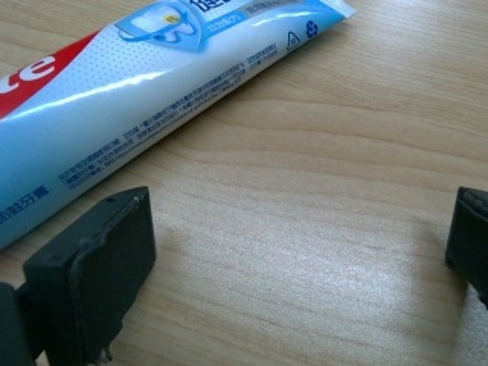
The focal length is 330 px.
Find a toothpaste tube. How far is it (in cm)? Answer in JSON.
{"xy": [49, 127], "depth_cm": 8.8}
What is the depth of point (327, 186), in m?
0.112
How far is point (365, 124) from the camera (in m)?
0.124
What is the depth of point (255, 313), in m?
0.094
